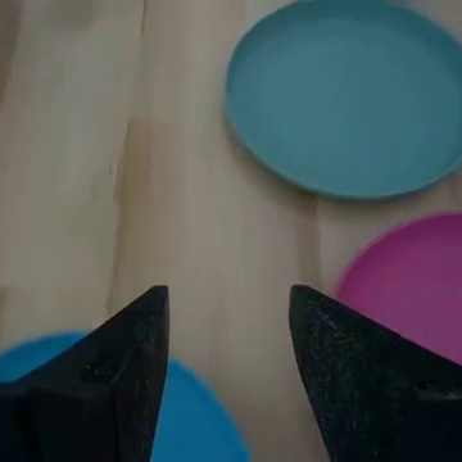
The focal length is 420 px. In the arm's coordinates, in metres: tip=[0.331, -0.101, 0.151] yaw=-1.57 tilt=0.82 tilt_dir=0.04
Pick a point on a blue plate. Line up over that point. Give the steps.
Blue plate: at (356, 102)
Spot straight below the gripper: (226, 385)
Offset right in the picture: about 0.107 m
Offset up in the picture: about 0.209 m
Picture right, in the arm's axes = (cos(yaw), sin(yaw)) = (cos(-1.57), sin(-1.57)) = (0.001, -1.000)
Picture up, in the arm's axes = (-sin(yaw), cos(yaw)) = (1.000, 0.001)
Move = offset right * picture right + offset up * picture up = 0.107 * (0.001, -1.000) + 0.209 * (1.000, 0.001) = (0.209, -0.107) m
New position = tip + move = (0.331, -0.101) + (0.209, -0.107) = (0.540, -0.208) m
Length of the move = sqrt(0.209^2 + (-0.107)^2) = 0.235 m
Lined up to begin with (within 0.02 m)? 0.235 >= 0.02, so no
